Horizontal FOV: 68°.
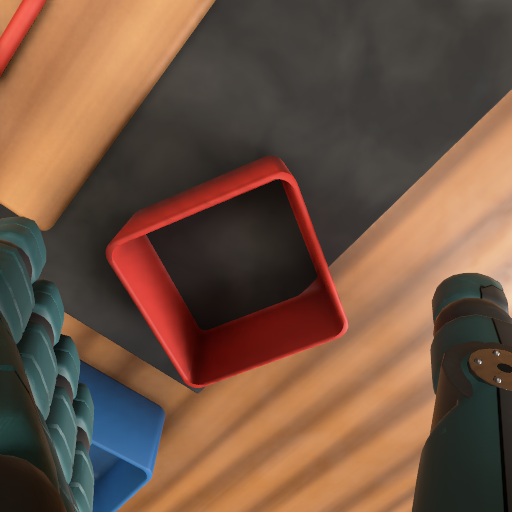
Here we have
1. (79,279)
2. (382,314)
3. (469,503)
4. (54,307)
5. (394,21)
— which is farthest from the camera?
(382,314)

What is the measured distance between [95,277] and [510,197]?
244mm

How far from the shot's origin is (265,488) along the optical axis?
30.5cm

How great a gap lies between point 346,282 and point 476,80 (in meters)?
0.126

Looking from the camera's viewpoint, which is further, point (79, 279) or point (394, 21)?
point (79, 279)

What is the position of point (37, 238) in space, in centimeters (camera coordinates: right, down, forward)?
(-8.5, -0.7, 14.7)

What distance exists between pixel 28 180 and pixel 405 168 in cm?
19.6

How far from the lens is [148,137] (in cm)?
19.1

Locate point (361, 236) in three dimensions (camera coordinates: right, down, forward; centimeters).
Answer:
(6.2, -1.1, 22.3)

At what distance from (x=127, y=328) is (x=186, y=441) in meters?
0.107

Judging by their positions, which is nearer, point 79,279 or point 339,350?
point 79,279

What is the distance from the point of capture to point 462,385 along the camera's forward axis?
0.103 meters

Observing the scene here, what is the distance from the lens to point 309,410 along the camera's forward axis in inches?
10.80

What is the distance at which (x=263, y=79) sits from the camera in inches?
7.21

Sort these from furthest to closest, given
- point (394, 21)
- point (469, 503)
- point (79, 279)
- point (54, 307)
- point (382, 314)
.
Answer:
point (382, 314) → point (79, 279) → point (394, 21) → point (54, 307) → point (469, 503)

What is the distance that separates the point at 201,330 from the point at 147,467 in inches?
3.29

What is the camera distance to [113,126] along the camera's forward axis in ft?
0.600

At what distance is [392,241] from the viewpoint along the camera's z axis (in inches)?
8.85

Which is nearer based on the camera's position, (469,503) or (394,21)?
(469,503)

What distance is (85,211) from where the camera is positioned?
0.205 metres

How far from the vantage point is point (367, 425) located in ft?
0.929

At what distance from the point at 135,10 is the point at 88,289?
0.482ft

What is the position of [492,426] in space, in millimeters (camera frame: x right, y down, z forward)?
(56, 40, 89)
